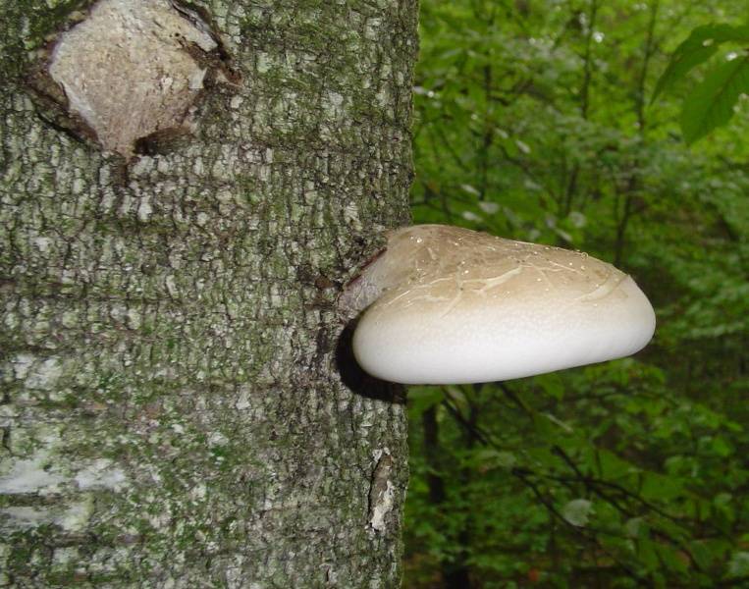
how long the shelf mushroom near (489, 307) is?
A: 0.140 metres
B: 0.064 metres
A: 0.140 metres

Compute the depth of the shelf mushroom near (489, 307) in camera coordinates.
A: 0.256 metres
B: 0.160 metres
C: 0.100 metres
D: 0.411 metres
D: 0.411 metres

